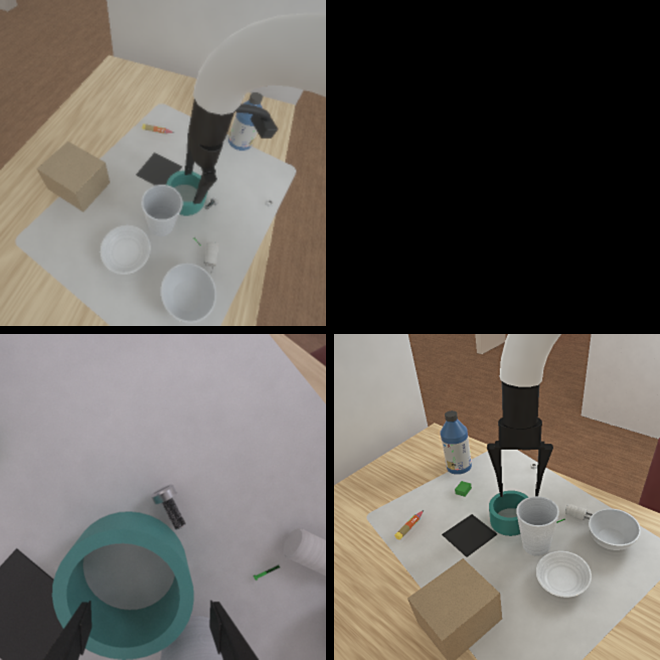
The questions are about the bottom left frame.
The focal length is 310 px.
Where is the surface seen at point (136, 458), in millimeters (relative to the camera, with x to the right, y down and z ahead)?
(-20, -30, 237)

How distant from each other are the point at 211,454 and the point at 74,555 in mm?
124

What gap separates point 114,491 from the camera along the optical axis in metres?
0.242

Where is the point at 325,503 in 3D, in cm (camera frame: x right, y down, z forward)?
(12.7, 0.5, 24.7)

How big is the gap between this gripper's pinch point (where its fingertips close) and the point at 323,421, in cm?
18.6

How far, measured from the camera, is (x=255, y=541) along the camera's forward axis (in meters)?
0.252

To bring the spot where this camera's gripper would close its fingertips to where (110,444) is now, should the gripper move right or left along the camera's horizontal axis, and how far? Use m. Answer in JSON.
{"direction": "left", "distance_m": 0.033}

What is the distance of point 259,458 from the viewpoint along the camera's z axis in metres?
0.239

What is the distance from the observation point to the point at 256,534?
0.251 metres

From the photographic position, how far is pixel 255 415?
0.233 meters

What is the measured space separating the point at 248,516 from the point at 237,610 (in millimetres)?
82

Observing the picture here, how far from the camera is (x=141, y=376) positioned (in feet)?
0.740

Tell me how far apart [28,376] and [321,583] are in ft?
0.921

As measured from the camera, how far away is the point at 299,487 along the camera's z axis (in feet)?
0.800

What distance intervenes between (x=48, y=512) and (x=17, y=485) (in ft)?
0.104

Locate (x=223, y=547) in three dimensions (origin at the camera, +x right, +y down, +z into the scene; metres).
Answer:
(0.049, 0.041, 0.252)

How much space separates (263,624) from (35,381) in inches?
10.46

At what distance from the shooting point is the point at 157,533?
8.19 inches

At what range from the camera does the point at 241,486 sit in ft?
0.796

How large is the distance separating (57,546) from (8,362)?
143 mm

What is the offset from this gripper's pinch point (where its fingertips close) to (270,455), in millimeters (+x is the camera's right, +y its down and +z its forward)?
(89, -100, 57)
